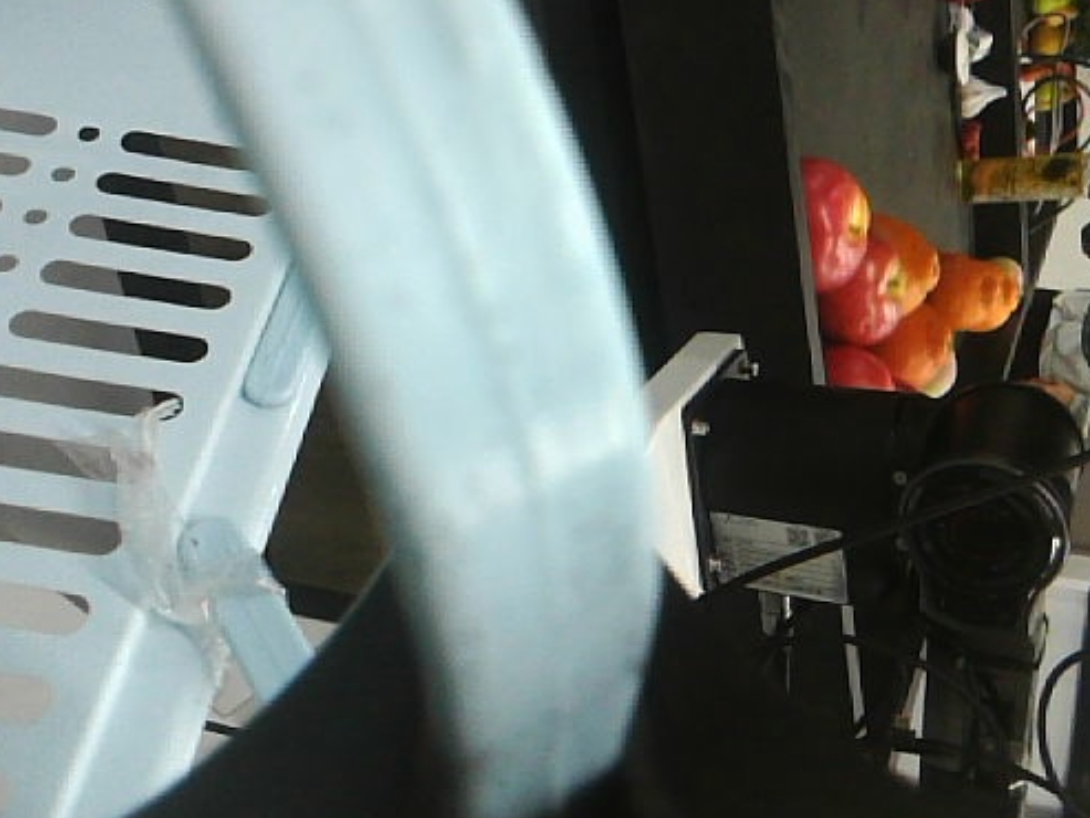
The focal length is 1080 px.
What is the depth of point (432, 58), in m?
0.063
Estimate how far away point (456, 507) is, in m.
0.081
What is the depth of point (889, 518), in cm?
51.0
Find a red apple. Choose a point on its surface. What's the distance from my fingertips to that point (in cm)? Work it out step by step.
Where the fingertips would meet: at (516, 554), depth ≈ 12.0 cm
Red apple: at (834, 197), depth ≈ 85.0 cm
Ahead = object depth - fingertip depth = 85.0 - 12.0 = 73.0 cm
Right of the fingertips ≈ 24.9 cm
Down from the fingertips ≈ -9.7 cm
Distance = √(ahead² + right² + down²) = √(73.0² + 24.9² + (-9.7)²) = 77.7 cm
